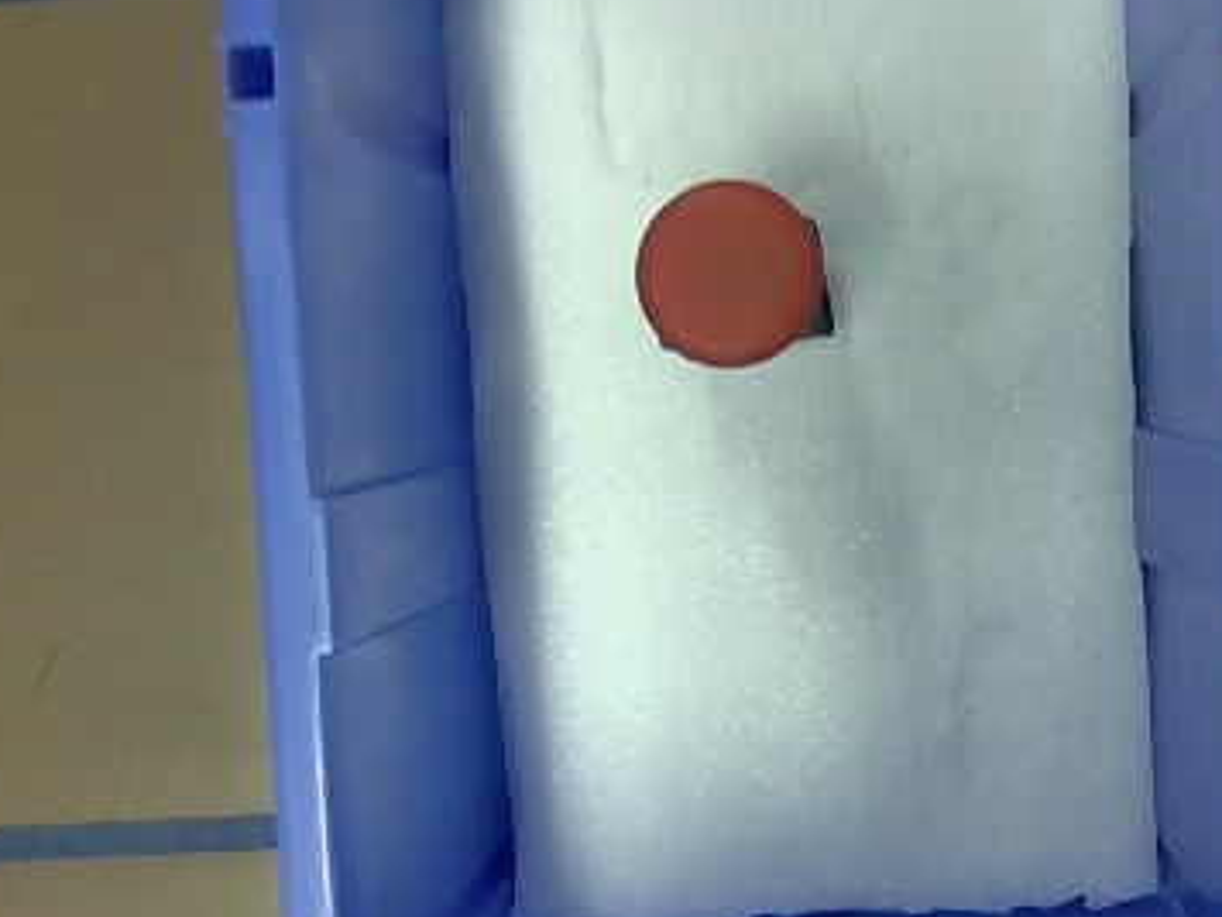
Width across the red button, please.
3.8 cm
